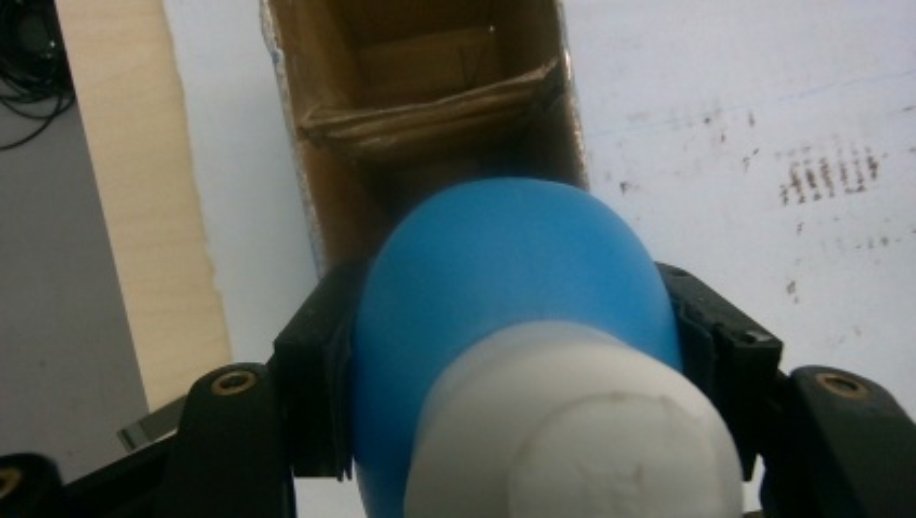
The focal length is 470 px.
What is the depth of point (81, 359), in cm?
105.5
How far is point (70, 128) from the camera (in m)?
1.034
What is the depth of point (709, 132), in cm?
33.5
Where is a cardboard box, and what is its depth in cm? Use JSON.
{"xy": [424, 80], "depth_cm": 33.2}
